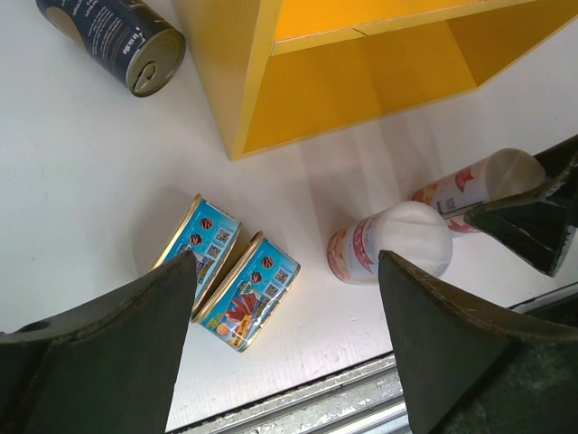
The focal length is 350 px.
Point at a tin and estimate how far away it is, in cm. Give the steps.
Location: (244, 302)
Edge pixels: (218, 336), (281, 250)
Size in pixels = √((281 - 218)² + (336 - 250)²) = 107 px
Actual size ≈ 9.0 cm
Depth = focal length × actual size / size in pixels = 350 × 9.0 / 107 = 29.4 cm
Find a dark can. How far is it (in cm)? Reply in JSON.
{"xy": [123, 33], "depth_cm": 29.7}
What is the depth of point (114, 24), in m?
0.297
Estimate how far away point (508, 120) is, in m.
0.471
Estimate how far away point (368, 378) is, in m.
0.363
